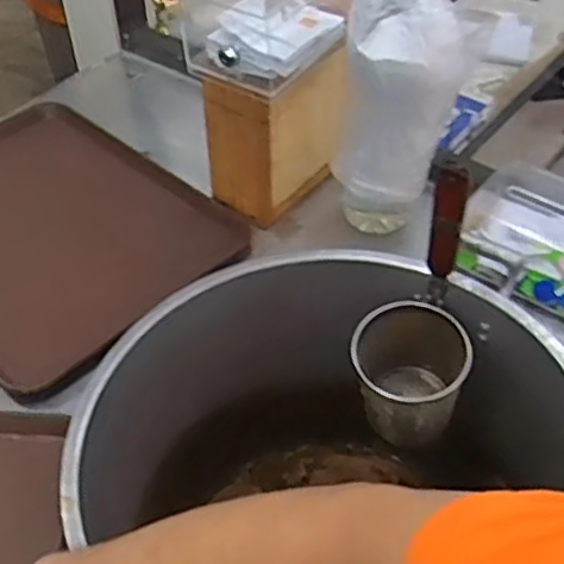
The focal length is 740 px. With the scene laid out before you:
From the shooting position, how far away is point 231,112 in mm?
863

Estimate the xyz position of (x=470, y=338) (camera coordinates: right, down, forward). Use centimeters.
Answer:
(19.9, 5.9, 78.2)

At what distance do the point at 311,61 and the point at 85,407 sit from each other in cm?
45.3

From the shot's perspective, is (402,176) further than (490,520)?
Yes

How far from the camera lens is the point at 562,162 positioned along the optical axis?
1.72 meters

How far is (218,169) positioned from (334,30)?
0.22m

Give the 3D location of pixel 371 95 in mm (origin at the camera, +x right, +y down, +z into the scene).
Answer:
(97, -201, 799)

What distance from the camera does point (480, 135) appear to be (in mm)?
1120

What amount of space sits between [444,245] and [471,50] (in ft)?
0.77

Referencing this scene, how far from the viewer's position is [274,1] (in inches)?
29.14

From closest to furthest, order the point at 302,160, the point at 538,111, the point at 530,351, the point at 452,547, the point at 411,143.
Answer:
1. the point at 452,547
2. the point at 530,351
3. the point at 411,143
4. the point at 302,160
5. the point at 538,111

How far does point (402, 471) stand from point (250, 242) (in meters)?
0.38

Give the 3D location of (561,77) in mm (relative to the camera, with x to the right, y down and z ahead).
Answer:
(677, -495, 1796)

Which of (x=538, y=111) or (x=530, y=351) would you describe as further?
(x=538, y=111)

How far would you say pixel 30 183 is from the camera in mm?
989

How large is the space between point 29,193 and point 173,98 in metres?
0.34

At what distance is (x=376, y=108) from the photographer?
0.81 m

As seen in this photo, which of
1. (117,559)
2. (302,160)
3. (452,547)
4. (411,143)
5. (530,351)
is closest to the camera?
(452,547)

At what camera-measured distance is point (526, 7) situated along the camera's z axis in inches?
60.22

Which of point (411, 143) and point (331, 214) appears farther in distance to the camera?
point (331, 214)

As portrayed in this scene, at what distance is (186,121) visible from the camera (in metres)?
1.23

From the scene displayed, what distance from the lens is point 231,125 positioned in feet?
2.88

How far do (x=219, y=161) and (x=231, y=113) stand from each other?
3.09 inches
